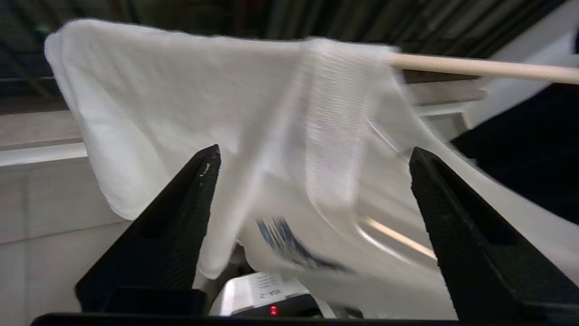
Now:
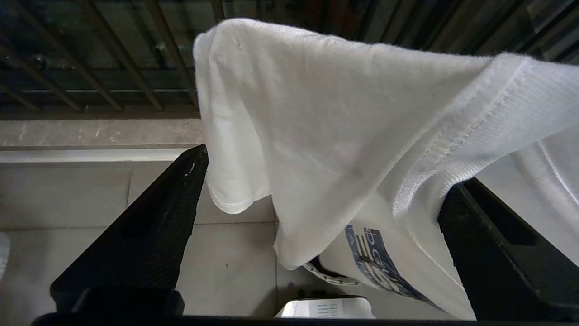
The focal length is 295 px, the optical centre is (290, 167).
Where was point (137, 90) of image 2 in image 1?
[17, 79]
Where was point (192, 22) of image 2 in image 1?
[77, 0]
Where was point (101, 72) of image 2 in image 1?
out of view
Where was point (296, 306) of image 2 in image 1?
[237, 283]
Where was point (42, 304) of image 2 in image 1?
out of view
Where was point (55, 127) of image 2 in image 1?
out of view
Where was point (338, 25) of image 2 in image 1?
[243, 0]
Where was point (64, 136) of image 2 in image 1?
out of view
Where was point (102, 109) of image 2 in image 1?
out of view
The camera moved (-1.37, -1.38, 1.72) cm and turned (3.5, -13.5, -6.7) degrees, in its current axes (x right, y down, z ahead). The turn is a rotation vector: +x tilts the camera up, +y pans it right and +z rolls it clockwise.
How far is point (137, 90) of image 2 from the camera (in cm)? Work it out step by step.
Match in image 1: (17, 79)
Lens distortion: small
With the camera's turn undone = (17, 79) rotated by (-3.5, 13.5, 6.7) degrees = (136, 88)
Parallax in y = 88 − 90 = -2 px, too small to triangulate
Depth ≈ 93.1 cm
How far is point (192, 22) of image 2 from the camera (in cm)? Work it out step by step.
Match in image 1: (77, 0)
Lens distortion: small
With the camera's turn undone = (77, 0) rotated by (-3.5, 13.5, 6.7) degrees = (189, 24)
Parallax in x = 189 − 192 = -3 px, too small to triangulate
Depth ≈ 68.9 cm
